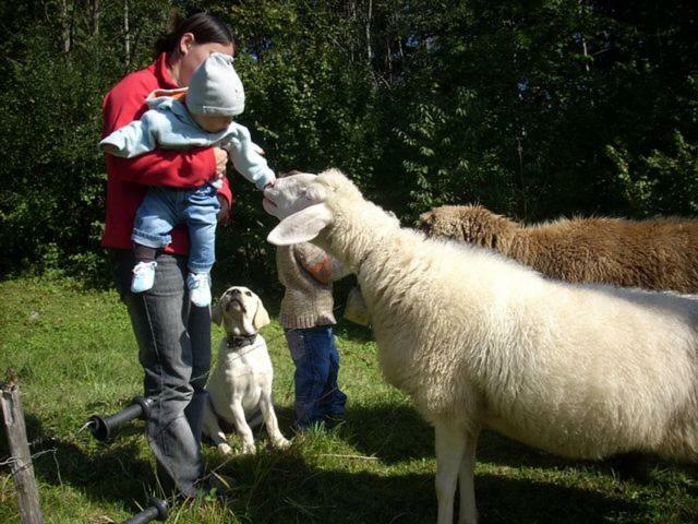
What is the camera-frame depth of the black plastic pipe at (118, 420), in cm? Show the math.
Edges: (90, 431), (152, 399)
Real size across the view ≈ 35.4 cm
Size in the image = √((152 - 90)² + (431 - 399)²) = 70 px
Focal length ≈ 630 px
Distance = focal length · real size / size in the image = 630 · 35.4 / 70 = 318.6 cm
